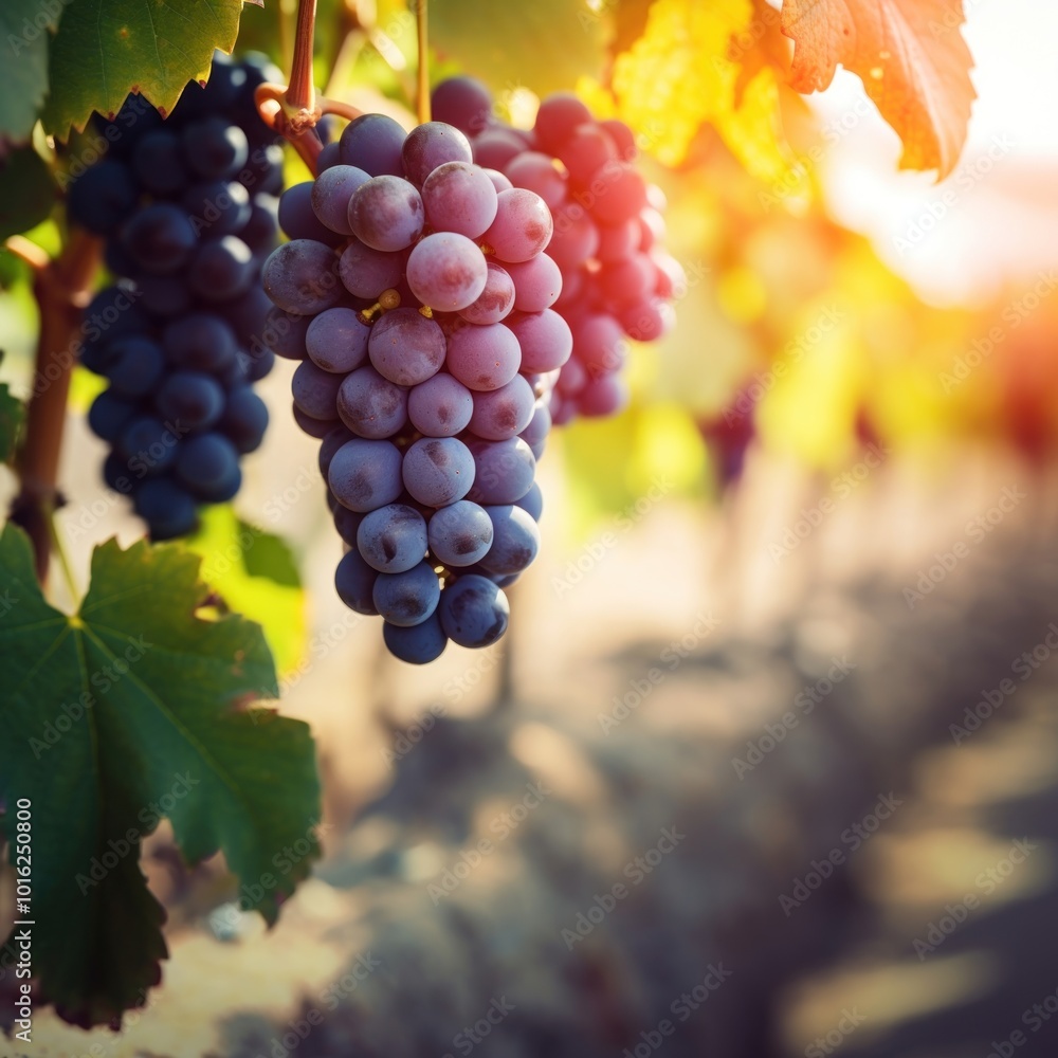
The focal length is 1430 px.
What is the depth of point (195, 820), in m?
0.40
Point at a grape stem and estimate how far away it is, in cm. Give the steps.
Location: (52, 383)
Opposite edges: (39, 580), (77, 231)
Apparent size = sqrt((77 - 39)^2 + (580 - 231)^2) = 351 px
Real size: about 10.9 cm
Distance = focal length * real size / apparent size = 1430 * 10.9 / 351 = 44.4 cm
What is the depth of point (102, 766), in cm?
40.3
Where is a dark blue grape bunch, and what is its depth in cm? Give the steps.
Location: (420, 372)
Opposite edges: (390, 119), (437, 656)
Apparent size = sqrt((437 - 390)^2 + (656 - 119)^2) = 539 px
Real size: about 13.1 cm
Distance = focal length * real size / apparent size = 1430 * 13.1 / 539 = 34.8 cm
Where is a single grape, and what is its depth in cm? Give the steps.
Location: (447, 271)
Opposite edges: (412, 251), (481, 291)
Apparent size = sqrt((481 - 412)^2 + (291 - 251)^2) = 80 px
Real size: about 1.9 cm
Distance = focal length * real size / apparent size = 1430 * 1.9 / 80 = 34.0 cm
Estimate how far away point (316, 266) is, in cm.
34.8
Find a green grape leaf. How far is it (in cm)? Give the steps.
Location: (255, 578)
Opposite edges: (206, 508), (304, 652)
Apparent size = sqrt((304 - 206)^2 + (652 - 508)^2) = 174 px
Real size: about 6.1 cm
Distance = focal length * real size / apparent size = 1430 * 6.1 / 174 = 50.1 cm
